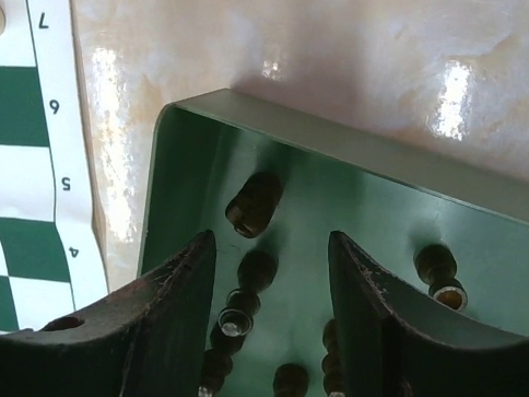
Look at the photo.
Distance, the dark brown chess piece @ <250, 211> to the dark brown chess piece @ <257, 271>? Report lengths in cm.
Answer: About 4.1 cm.
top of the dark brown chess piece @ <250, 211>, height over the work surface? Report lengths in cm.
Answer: About 3.9 cm.
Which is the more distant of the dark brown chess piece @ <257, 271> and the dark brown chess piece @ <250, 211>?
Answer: The dark brown chess piece @ <257, 271>.
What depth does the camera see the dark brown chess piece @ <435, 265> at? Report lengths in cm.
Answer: About 17.6 cm.
